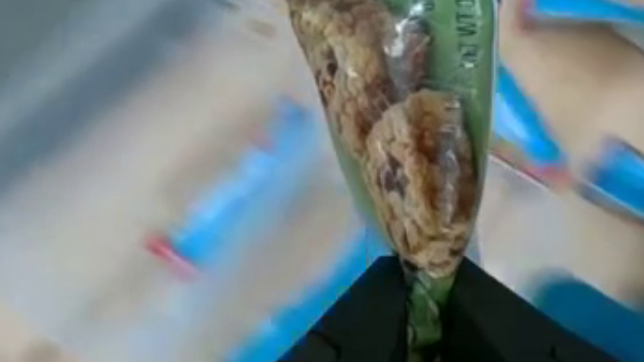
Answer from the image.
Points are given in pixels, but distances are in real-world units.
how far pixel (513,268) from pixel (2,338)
About 0.296 meters
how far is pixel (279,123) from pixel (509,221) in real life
About 0.160 meters
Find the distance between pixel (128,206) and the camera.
About 0.378 meters
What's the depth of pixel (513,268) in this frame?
About 0.352 meters
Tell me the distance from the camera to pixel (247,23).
About 0.432 meters
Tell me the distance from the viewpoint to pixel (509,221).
About 0.364 meters
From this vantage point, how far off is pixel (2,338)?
About 0.351 meters
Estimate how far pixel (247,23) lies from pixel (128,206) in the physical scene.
About 0.153 meters
